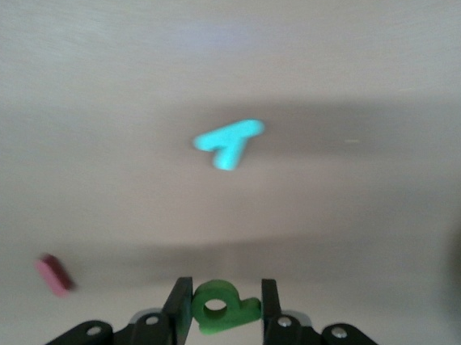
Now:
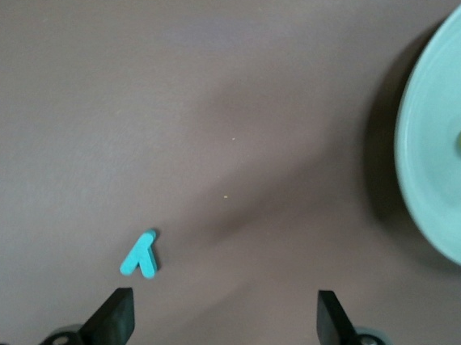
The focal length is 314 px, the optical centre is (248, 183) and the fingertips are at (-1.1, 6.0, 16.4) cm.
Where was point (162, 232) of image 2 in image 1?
[268, 131]
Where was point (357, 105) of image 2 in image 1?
out of view
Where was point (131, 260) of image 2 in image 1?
[214, 139]
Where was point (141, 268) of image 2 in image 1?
[221, 153]
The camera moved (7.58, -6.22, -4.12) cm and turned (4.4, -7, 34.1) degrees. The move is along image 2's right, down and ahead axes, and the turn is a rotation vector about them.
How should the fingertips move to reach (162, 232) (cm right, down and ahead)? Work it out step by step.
Same point in image 1: (268, 131)
Lens distortion: small
Corrected for the turn = (268, 131) rotated by (-4.4, 7, -34.1) degrees = (279, 140)
Shift in x = 279 - 162 = 117 px
Pixels from centre = 279 - 248 = 31 px
Depth = (focal length × move right - pixels from centre × move ahead) / shift = (314 × 7.58 - 31 × (-4.12)) / 117 = (2380.12 - (-127.72)) / 117 = 2507.84 / 117 = 21.4 cm
Right of the camera = (x - centre x) × depth / focal length = (162 - 248) × 21.4 / 314 = -5.9 cm
Down from the camera = (y - centre y) × depth / focal length = (232 - 183) × 21.4 / 314 = 3.3 cm
From the fingertips = (right, down, depth) - fingertips = (-5.9, 3.3, 21.4) - (-1.1, 6.0, 16.4) = (-4.8, -2.7, 5.0) cm
Is that point where the fingertips would close? no
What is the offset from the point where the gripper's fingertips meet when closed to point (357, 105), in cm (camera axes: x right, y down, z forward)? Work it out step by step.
Same point in image 1: out of view, so can't triangulate
Depth by eye ≈ 21.0 cm
Right of the camera = (x - centre x) × depth / focal length = (357 - 248) × 21.0 / 314 = 7.3 cm
Down from the camera = (y - centre y) × depth / focal length = (105 - 183) × 21.0 / 314 = -5.2 cm
From the fingertips = (right, down, depth) - fingertips = (7.3, -5.2, 21.0) - (-1.1, 6.0, 16.4) = (8.4, -11.2, 4.6) cm
Is that point where the fingertips would close? no
